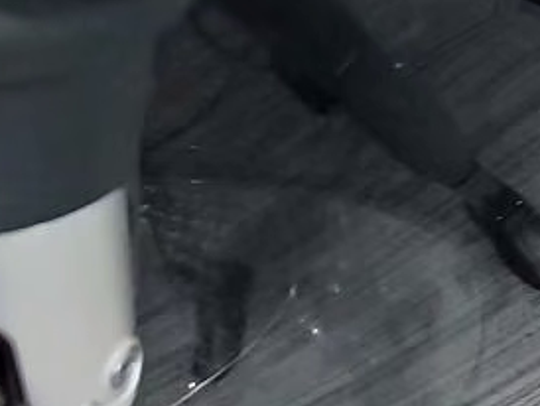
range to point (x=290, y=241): 13.5cm
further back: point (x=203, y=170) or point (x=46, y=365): point (x=203, y=170)
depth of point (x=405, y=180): 12.7cm
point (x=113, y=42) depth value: 5.8cm
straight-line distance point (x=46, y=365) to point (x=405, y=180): 7.7cm
